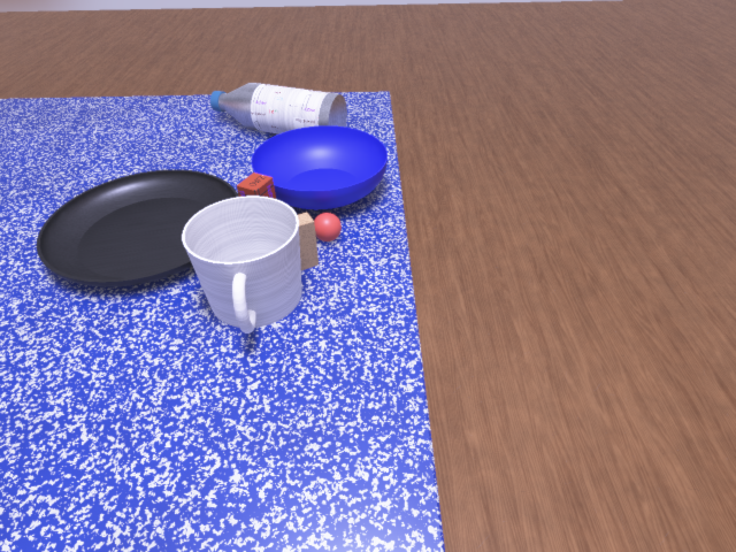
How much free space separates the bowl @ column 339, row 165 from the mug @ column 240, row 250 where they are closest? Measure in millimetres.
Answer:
67 mm
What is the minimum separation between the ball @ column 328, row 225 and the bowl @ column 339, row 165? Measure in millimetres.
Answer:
12 mm
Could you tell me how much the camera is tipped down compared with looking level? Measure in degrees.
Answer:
42°
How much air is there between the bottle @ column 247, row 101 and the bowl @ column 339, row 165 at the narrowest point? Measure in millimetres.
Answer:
25 mm
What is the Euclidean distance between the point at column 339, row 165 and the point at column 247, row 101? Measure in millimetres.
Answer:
177 mm
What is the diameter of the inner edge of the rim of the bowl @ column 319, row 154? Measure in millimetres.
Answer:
160 mm
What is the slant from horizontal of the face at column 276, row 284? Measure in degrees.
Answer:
86°
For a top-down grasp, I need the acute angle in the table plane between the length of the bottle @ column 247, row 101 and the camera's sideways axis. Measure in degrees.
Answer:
21°
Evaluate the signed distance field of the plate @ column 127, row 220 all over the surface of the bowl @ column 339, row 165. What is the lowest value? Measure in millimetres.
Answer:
26 mm
